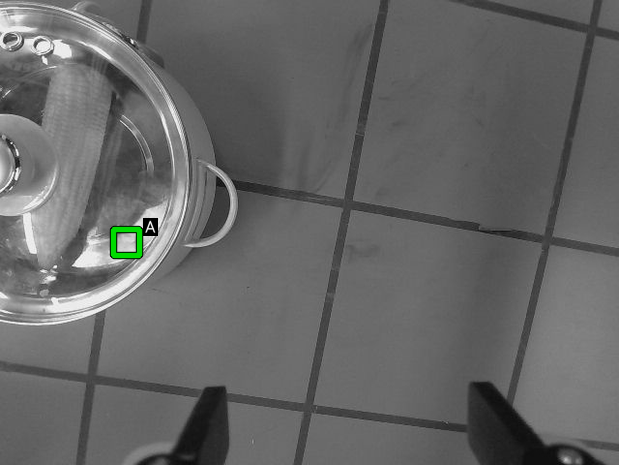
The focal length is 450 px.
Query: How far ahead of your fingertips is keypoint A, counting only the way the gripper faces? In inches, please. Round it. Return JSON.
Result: {"estimate_in": 9}
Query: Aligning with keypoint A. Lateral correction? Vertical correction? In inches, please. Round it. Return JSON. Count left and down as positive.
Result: {"left_in": 7, "down_in": -1}
